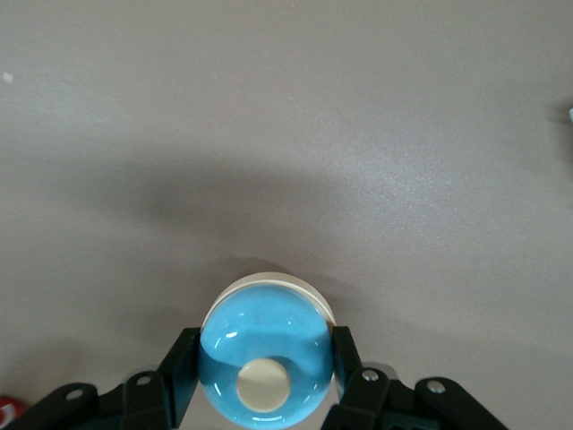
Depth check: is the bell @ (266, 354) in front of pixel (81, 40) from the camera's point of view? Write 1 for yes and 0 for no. 1
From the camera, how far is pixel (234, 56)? about 18 centimetres
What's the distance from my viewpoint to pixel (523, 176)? about 18 centimetres
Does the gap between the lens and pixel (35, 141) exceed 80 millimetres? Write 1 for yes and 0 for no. 1
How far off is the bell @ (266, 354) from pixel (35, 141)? about 17 centimetres
